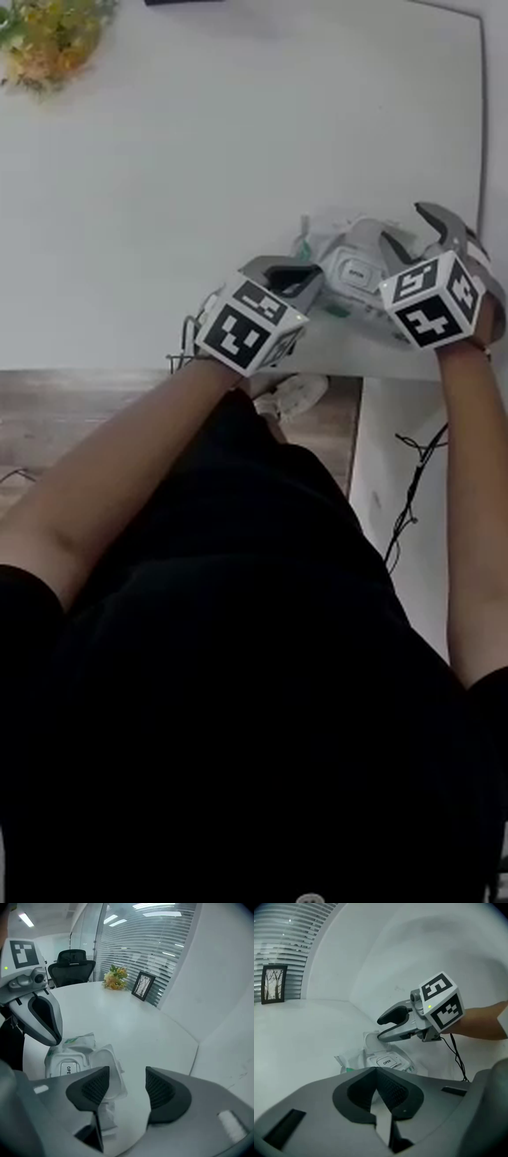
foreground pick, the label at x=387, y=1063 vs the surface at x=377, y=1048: The label at x=387, y=1063
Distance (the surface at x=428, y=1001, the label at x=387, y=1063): 140mm
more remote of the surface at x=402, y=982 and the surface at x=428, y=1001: The surface at x=402, y=982
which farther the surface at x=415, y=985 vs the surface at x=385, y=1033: The surface at x=415, y=985
